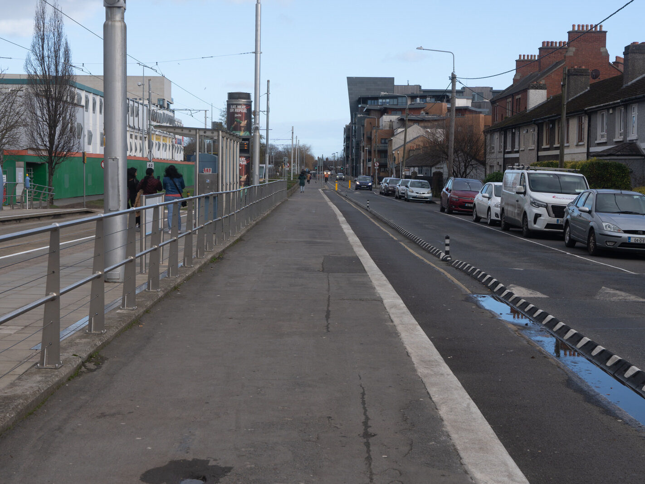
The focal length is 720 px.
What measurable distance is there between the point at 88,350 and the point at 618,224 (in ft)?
44.0

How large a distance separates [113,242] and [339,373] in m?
3.58

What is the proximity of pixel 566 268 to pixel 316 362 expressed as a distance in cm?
899

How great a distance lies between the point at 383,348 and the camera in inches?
255

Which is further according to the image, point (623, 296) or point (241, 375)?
point (623, 296)

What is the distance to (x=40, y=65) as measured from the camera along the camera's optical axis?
3659 centimetres

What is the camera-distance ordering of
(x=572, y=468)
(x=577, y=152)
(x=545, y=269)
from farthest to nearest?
(x=577, y=152), (x=545, y=269), (x=572, y=468)

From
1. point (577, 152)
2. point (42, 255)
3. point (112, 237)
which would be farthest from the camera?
point (577, 152)

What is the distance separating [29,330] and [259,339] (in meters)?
2.01

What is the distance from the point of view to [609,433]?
447 cm

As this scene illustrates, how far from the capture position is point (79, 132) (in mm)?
47562

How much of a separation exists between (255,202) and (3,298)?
62.2 feet

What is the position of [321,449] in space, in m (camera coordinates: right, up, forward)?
(-0.01, -1.16, 4.02)

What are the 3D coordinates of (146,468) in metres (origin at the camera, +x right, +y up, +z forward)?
(-0.91, -1.17, 3.71)

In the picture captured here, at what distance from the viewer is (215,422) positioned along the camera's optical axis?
4.43m

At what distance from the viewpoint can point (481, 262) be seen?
46.6ft

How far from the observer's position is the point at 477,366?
604 centimetres

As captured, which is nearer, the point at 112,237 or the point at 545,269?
the point at 112,237

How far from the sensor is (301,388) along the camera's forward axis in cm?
518

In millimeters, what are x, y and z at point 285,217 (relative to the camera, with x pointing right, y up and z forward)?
(-1358, 883, 26469)

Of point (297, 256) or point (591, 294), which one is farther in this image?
point (297, 256)

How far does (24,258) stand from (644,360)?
5.16m

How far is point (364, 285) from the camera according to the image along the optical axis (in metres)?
10.3
